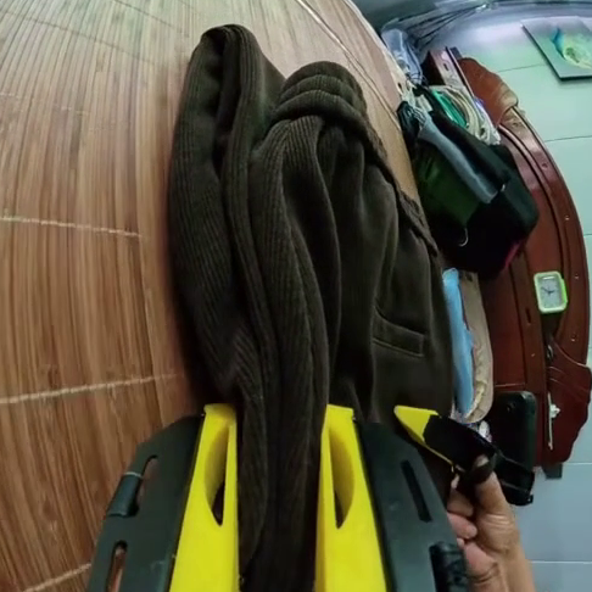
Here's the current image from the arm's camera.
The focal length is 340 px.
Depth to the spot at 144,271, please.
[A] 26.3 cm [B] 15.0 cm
B
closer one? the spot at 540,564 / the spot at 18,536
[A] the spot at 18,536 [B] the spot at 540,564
A
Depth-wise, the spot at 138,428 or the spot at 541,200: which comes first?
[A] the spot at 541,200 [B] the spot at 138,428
B
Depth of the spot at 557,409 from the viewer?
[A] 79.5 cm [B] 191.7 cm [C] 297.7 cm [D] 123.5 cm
D
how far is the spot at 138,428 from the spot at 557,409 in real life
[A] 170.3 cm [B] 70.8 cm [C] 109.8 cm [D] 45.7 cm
A
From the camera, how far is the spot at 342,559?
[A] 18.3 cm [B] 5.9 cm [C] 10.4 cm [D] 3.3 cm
B
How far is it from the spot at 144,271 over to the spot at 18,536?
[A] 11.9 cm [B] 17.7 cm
A
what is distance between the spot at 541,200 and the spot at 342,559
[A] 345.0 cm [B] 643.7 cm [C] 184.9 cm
C
